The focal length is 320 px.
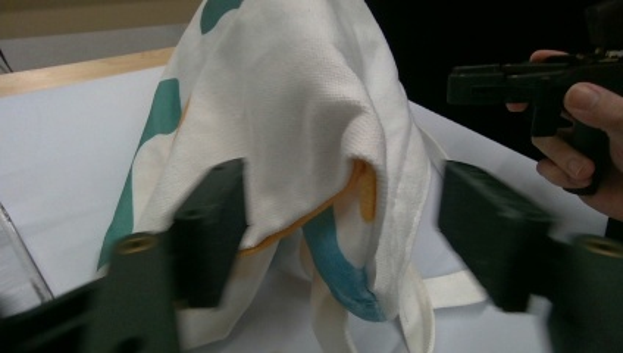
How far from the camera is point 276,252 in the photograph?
22.8 centimetres

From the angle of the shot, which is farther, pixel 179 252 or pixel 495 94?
pixel 495 94

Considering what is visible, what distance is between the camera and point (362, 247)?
0.408 feet

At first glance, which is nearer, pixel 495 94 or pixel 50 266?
pixel 50 266

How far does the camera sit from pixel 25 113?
0.303 meters

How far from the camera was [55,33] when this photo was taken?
1.217 m

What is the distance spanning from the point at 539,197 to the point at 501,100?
13.4 centimetres

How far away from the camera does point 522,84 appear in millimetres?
241

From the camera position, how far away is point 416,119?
41.1 centimetres

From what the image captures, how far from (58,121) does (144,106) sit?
77 mm

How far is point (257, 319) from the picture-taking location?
0.626ft

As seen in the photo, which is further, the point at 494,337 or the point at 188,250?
the point at 494,337

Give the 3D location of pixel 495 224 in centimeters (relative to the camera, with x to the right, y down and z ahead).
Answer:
(4.3, 1.1, 7.4)

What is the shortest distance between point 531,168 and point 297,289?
1.016ft

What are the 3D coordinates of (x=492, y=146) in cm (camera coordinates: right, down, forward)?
(22.0, -3.7, 38.4)

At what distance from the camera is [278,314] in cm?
19.5

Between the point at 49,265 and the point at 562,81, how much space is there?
1.209 ft

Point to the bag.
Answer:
(309, 111)
